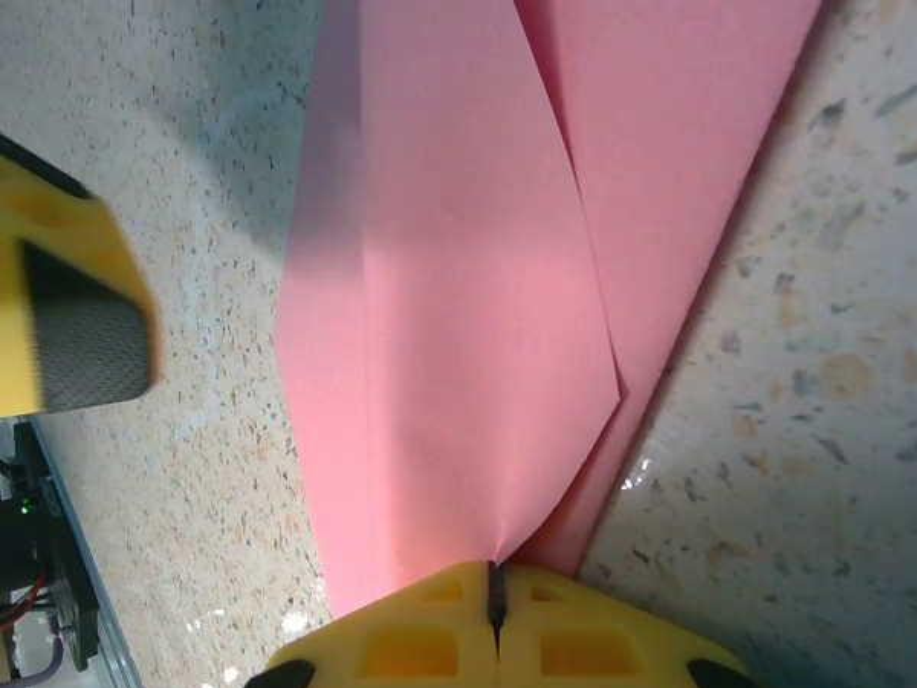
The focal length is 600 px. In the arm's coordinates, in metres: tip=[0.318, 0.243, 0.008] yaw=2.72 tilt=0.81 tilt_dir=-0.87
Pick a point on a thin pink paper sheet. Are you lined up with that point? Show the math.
Thin pink paper sheet: pixel (524, 168)
Where the gripper would land if lowered vertically: (514, 587)
Offset right in the picture: about 0.007 m
Offset up in the picture: about 0.063 m
Picture right, in the arm's axes = (cos(yaw), sin(yaw)) = (cos(2.72), sin(2.72)) = (-0.912, 0.409)
Picture up, in the arm's axes = (-sin(yaw), cos(yaw)) = (-0.409, -0.912)
Move = offset right * picture right + offset up * picture up = 0.007 * (-0.912, 0.409) + 0.063 * (-0.409, -0.912) = (-0.032, -0.055) m
Goal = tip + move = (0.318, 0.243) + (-0.032, -0.055) = (0.286, 0.188) m
Distance to move = sqrt((-0.032)^2 + (-0.055)^2) = 0.064 m
Lined up (within 0.02 m)? 0.064 >= 0.02, so no
